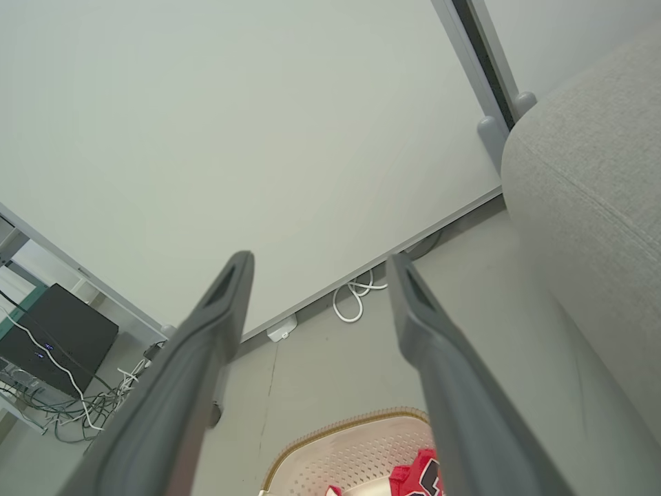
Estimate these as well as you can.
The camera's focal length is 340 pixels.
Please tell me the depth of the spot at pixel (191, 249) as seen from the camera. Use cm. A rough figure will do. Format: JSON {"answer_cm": 80}
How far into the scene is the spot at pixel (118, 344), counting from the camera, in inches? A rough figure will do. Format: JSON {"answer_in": 75}
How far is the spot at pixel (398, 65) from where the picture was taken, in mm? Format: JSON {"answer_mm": 606}
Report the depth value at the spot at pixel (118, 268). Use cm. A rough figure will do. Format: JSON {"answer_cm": 82}
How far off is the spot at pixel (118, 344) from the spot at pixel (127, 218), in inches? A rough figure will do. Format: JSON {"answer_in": 60}
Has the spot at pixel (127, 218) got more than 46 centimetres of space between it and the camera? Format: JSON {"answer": true}
